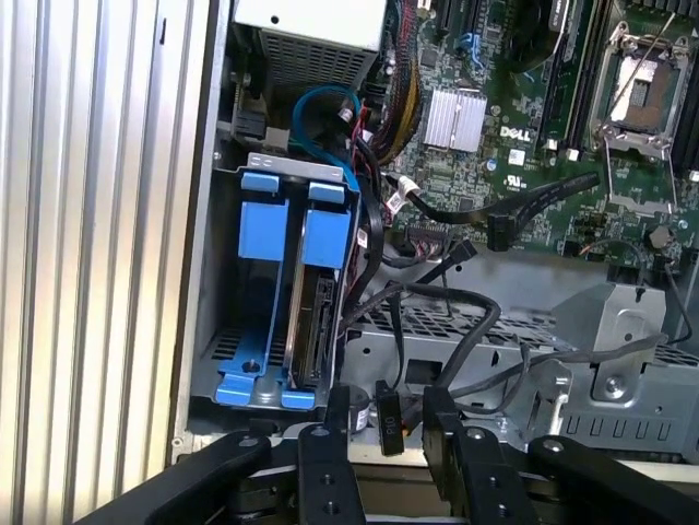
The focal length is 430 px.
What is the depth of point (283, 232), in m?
0.20
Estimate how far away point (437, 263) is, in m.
0.36
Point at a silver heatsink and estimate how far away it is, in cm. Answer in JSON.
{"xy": [457, 112], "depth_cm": 33.0}
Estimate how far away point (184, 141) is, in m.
0.34
